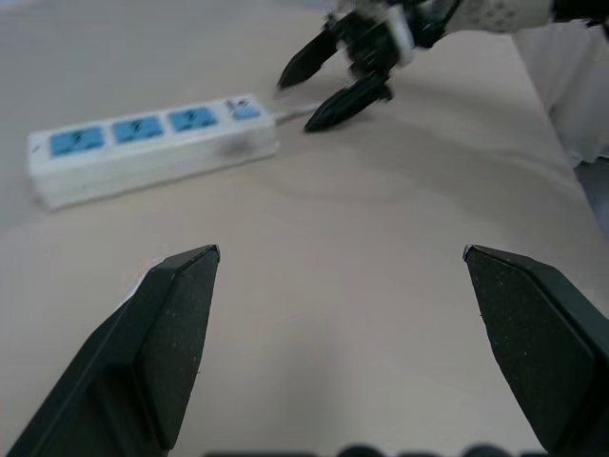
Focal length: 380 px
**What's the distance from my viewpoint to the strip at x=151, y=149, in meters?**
approximately 0.270 m

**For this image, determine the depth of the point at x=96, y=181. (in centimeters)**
approximately 26.4 cm

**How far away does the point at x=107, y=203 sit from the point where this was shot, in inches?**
approximately 10.4 in

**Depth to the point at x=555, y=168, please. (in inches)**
approximately 12.8 in

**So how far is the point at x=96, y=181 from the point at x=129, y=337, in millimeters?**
approximately 241 mm

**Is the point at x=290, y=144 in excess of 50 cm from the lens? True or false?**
false

